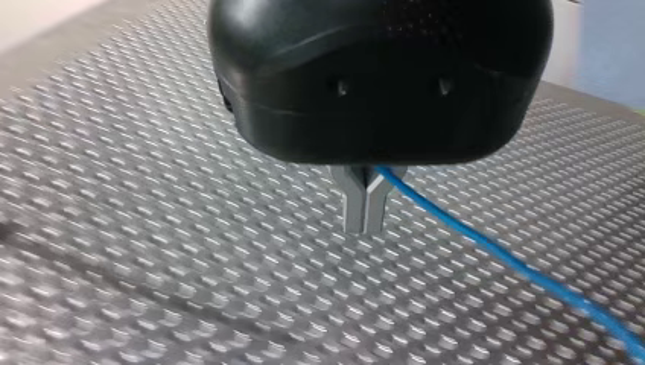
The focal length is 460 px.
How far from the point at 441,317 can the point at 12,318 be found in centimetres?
24.9

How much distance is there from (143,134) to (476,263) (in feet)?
0.934

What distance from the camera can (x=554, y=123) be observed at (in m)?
0.561

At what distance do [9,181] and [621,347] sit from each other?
429mm

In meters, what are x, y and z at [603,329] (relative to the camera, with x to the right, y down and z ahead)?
(0.192, 0.092, 0.323)

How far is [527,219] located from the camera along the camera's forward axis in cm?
40.3

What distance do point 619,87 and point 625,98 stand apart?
4.9 cm

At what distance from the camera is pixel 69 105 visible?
0.389 m

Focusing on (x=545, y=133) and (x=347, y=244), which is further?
(x=545, y=133)

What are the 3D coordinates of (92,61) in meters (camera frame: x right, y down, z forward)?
(-0.228, -0.131, 0.450)

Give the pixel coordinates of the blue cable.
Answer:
[487, 244]

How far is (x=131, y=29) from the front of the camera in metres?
0.517

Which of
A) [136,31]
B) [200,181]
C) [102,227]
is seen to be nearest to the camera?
[102,227]

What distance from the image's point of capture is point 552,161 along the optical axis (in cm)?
48.8

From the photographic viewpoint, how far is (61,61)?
0.438 meters

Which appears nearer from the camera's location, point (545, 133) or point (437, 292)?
point (437, 292)

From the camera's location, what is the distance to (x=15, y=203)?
30.0 cm

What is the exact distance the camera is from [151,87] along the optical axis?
437mm
